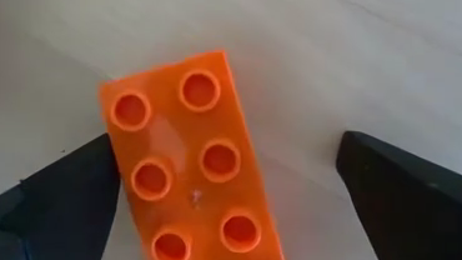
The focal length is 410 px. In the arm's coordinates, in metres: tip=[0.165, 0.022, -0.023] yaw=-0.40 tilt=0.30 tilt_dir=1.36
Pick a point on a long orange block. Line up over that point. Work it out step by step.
Long orange block: at (197, 184)
Going straight down, the gripper lands at: (225, 152)
Gap right in the image ≈ -0.007 m
Gap up in the image ≈ -0.002 m
Image right, in the arm's axes = (cos(yaw), sin(yaw)) = (cos(-0.40), sin(-0.40)) = (0.921, -0.389)
Image up, in the arm's axes = (-sin(yaw), cos(yaw)) = (0.389, 0.921)
Move = gap right × image right + gap up × image up = -0.007 × (0.921, -0.389) + (-0.002) × (0.389, 0.921) = (-0.007, 0.001) m
Goal = tip + move = (0.165, 0.022) + (-0.007, 0.001) = (0.158, 0.023) m
Length of the move = √((-0.007)² + 0.001²) = 0.007 m
Lined up before the move (within 0.02 m)? 0.007 < 0.02, so yes
